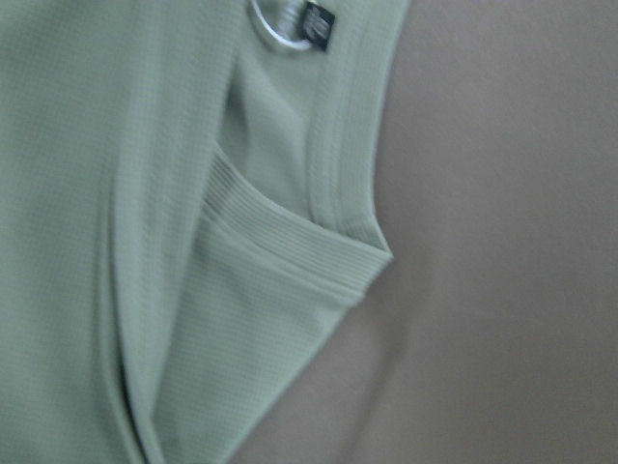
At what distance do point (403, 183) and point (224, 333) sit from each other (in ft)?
0.316

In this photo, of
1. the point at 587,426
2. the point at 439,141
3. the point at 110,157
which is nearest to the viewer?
the point at 110,157

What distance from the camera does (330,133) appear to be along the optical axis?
18.1 centimetres

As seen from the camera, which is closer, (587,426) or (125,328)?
(125,328)

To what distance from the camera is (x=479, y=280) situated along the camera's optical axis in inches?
7.76

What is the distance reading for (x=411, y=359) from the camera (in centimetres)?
19.6

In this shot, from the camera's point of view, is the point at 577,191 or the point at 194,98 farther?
the point at 577,191

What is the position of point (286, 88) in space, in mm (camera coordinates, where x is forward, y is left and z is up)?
(177, 9, 56)

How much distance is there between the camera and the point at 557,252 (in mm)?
201

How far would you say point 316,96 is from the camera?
17.9 centimetres

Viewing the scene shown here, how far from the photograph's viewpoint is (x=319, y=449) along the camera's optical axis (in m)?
0.195

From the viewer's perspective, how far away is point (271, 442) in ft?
0.628

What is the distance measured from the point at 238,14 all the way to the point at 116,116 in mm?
60

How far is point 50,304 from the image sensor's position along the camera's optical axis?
170mm

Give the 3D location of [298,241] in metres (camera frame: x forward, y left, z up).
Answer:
(0.181, 0.005, -0.004)

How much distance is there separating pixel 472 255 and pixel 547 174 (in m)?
0.049

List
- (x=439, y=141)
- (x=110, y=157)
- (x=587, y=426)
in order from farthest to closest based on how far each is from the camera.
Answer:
(x=587, y=426), (x=439, y=141), (x=110, y=157)

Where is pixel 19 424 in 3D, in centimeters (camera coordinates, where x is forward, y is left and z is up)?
(17.0, 11.1, -7.4)

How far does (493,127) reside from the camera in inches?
7.54

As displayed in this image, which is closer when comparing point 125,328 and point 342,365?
point 125,328

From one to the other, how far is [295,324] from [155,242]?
6.4 cm

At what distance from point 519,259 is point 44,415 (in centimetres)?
20.6

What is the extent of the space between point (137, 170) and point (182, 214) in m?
0.023
